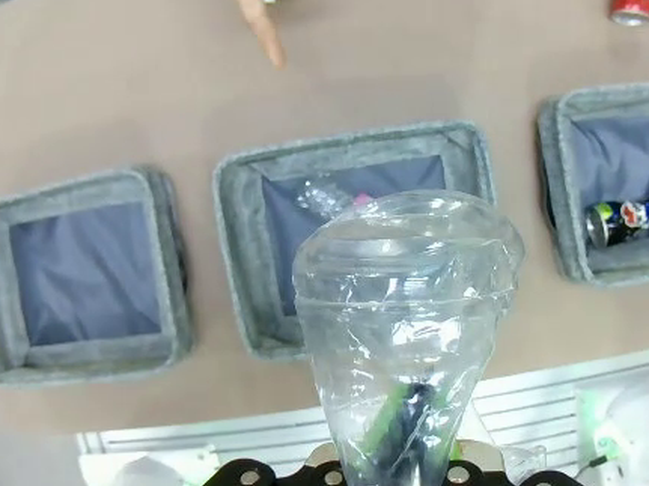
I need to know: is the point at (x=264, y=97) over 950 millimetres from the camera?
no
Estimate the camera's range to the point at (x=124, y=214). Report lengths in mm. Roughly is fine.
about 633 millimetres
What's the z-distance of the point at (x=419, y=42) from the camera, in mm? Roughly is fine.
about 606 millimetres
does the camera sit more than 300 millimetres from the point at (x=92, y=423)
yes
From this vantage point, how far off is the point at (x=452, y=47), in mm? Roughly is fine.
about 604 millimetres
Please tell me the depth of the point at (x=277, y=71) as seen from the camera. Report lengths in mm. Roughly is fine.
about 617 millimetres
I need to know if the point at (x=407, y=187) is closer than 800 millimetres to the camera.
yes
